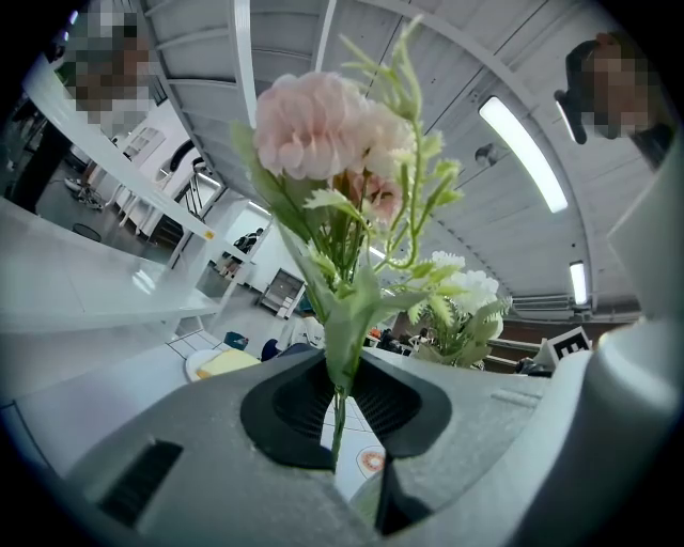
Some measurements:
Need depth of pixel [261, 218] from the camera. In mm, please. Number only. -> 3996
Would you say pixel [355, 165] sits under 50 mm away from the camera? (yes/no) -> No.
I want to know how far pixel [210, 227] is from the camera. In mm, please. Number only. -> 1133
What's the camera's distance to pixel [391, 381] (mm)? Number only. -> 64
